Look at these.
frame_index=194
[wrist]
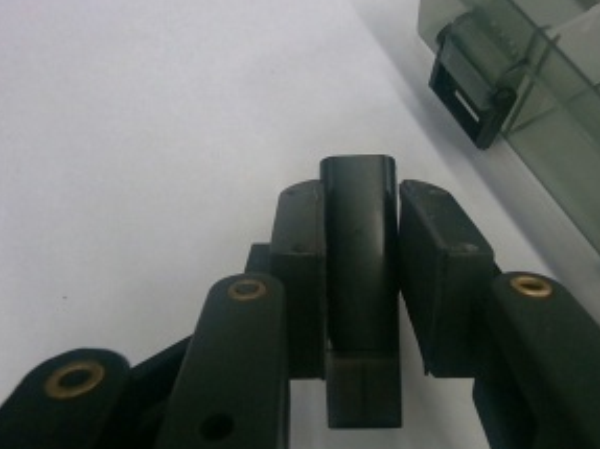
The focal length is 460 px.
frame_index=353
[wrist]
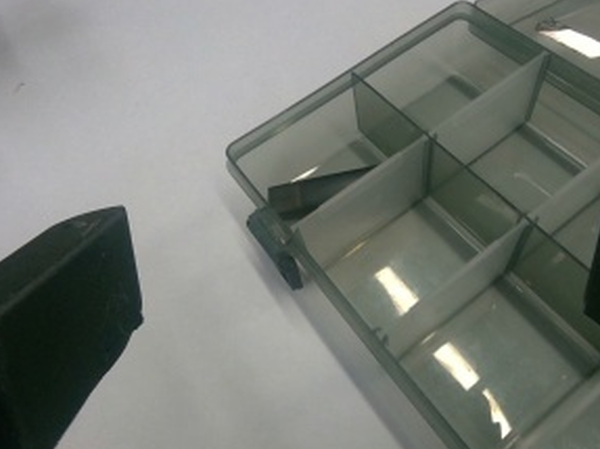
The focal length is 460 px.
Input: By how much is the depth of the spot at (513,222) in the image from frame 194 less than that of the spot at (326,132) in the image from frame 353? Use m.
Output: 0.083
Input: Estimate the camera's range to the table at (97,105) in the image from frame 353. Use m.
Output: 0.276
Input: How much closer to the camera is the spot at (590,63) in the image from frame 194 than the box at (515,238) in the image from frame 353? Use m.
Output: 0.030
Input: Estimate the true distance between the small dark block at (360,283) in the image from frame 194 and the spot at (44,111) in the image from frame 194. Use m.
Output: 0.128
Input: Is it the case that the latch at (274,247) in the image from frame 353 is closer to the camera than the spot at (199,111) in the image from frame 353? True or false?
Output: true
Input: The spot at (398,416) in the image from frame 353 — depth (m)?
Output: 0.159
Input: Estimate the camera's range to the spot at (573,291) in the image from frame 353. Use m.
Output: 0.145
